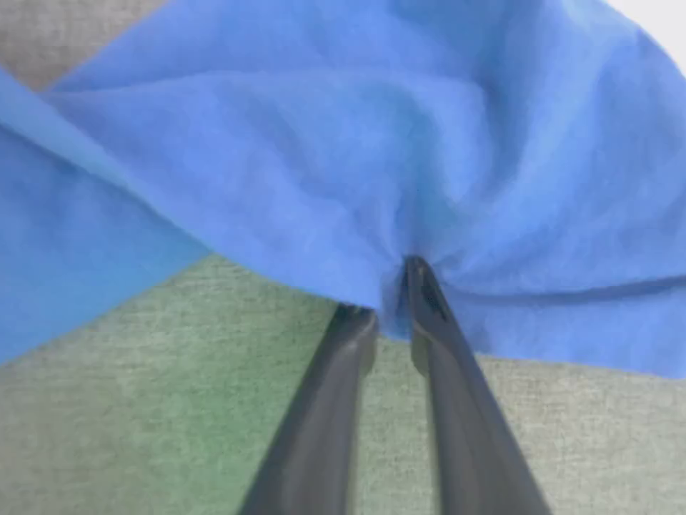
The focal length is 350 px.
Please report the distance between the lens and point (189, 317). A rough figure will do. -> 10 centimetres.
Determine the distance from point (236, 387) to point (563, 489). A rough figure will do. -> 10 centimetres.
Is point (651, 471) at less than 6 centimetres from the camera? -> No.
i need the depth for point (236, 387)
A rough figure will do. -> 10 centimetres.
